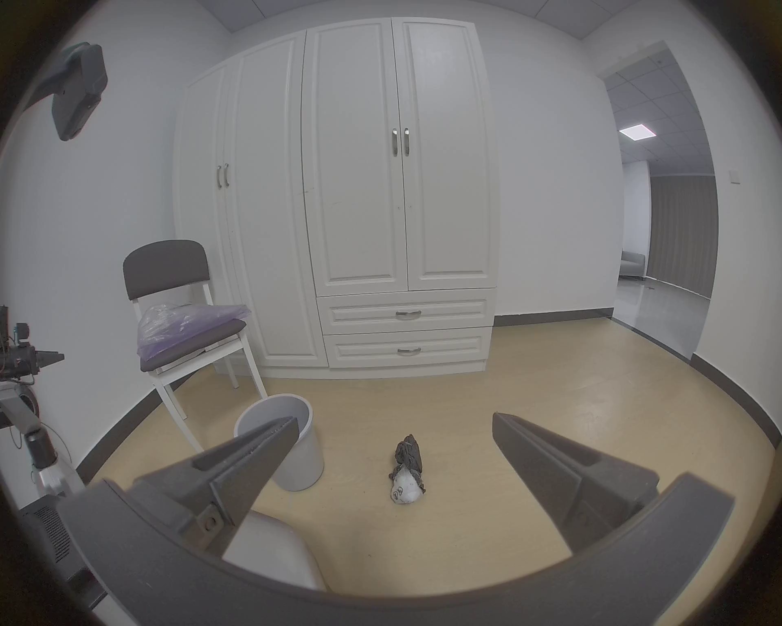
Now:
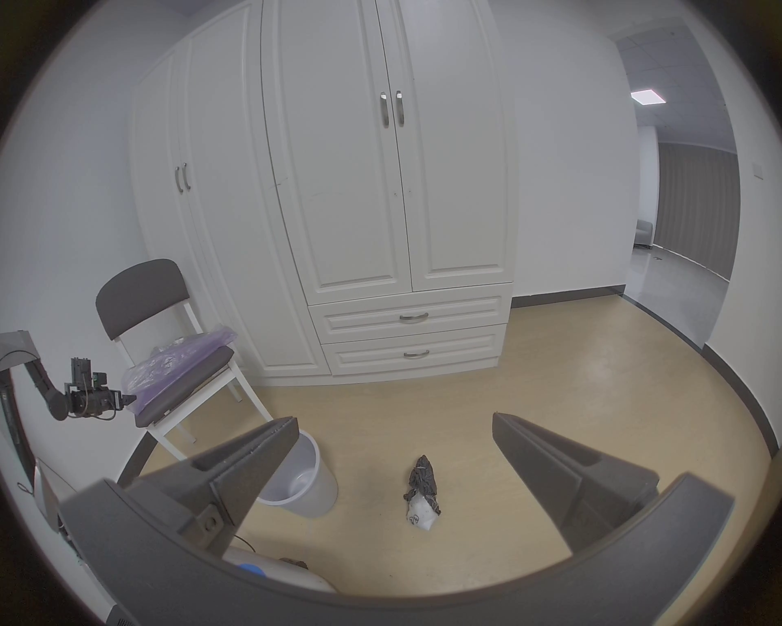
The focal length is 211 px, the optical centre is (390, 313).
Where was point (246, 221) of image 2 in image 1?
[274, 219]
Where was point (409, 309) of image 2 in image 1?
[405, 306]
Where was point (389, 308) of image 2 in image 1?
[387, 304]
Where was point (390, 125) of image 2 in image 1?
[398, 154]
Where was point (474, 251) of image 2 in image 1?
[462, 258]
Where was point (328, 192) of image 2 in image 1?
[345, 202]
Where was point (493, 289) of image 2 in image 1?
[479, 292]
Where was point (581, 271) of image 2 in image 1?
[568, 293]
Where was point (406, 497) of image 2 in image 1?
[391, 475]
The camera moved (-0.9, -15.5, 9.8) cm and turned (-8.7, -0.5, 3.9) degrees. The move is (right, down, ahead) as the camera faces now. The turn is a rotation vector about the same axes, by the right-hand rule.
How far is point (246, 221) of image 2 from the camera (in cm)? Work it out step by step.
In image 1: (274, 219)
Lens distortion: too large to triangulate
Depth by eye ≈ 61.2 cm
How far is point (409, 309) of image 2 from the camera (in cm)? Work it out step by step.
In image 1: (405, 306)
Lens distortion: small
Without the rotation = (405, 306) rotated by (8.7, 0.5, -3.9) degrees = (406, 272)
Disparity in y = 272 - 309 = -37 px
Pixels from centre = 272 - 313 = -41 px
Depth = (focal length * move down - pixels from centre * move ahead) / disparity = (211 * (-15.5) - (-41) * 9.8) / (-37) = (-3270.5 - (-401.8)) / (-37) = -2868.7 / (-37) = 77.5 cm
